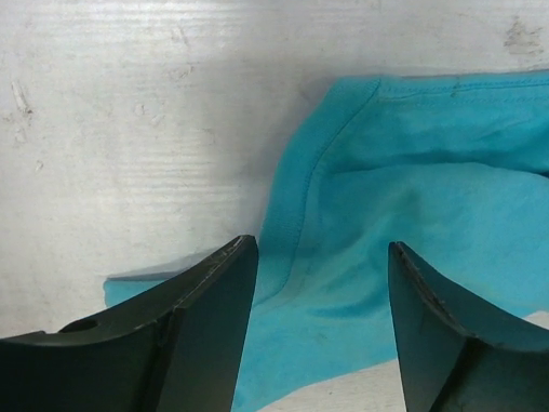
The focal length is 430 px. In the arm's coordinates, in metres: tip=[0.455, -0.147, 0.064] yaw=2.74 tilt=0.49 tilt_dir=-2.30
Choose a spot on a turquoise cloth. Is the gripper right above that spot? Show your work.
Turquoise cloth: pixel (533, 184)
Spot straight below the gripper: (311, 210)
Offset right in the image ≈ 0.091 m
Offset up in the image ≈ 0.011 m
Image right, in the arm's axes = (cos(yaw), sin(yaw)) = (cos(2.74), sin(2.74)) = (-0.920, 0.391)
Image up, in the arm's axes = (-sin(yaw), cos(yaw)) = (-0.391, -0.920)
Move = offset right · image right + offset up · image up = 0.091 · (-0.920, 0.391) + 0.011 · (-0.391, -0.920) = (-0.088, 0.025) m
Goal = tip + move = (0.455, -0.147) + (-0.088, 0.025) = (0.367, -0.122) m
Distance to move = √((-0.088)² + 0.025²) = 0.091 m
Lined up (within 0.02 m)? 0.091 ≥ 0.02, so no
